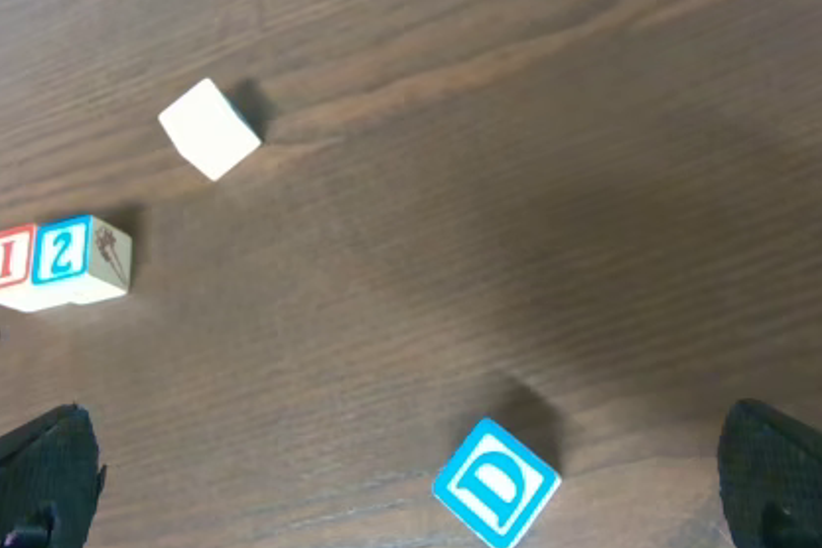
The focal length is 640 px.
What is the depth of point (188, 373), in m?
0.277
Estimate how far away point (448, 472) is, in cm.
20.5
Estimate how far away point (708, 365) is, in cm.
22.4
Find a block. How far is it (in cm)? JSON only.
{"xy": [497, 481], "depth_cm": 20.0}
